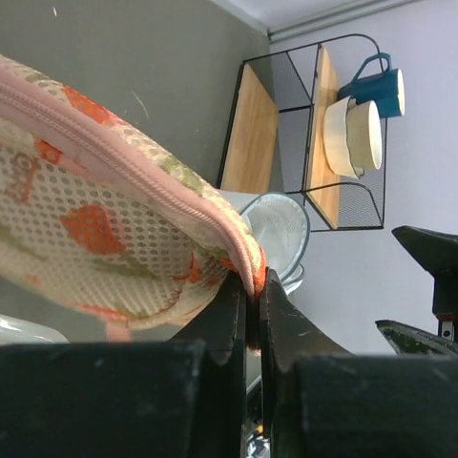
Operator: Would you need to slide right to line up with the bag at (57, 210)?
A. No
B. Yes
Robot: A
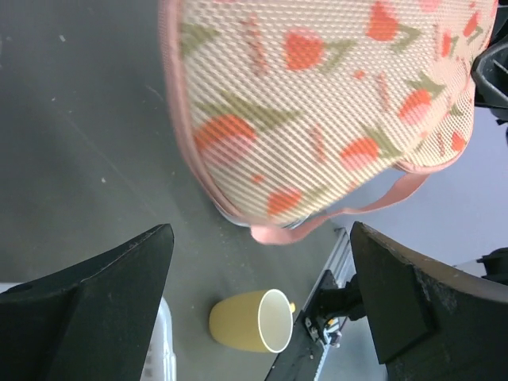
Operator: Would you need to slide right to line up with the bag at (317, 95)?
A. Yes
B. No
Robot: A
